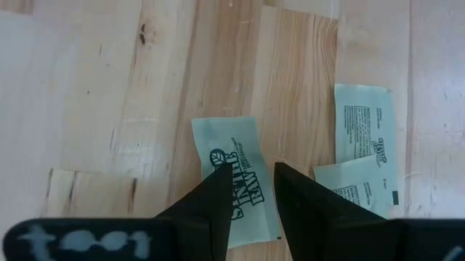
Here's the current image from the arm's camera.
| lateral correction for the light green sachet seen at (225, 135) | Left |
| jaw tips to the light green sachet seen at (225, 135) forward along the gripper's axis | 0.007 metres |
